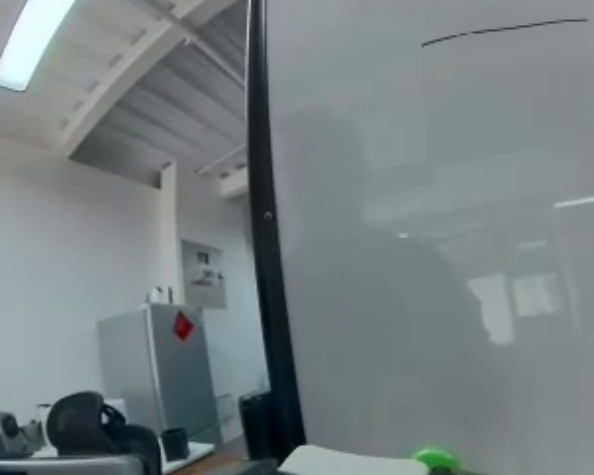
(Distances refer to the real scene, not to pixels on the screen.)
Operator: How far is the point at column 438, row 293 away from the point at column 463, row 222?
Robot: I'd say 0.049 m.
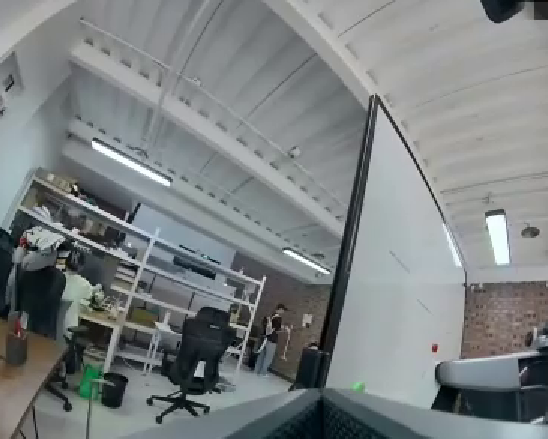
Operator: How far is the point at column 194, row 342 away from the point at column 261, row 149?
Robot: I'd say 2.745 m.
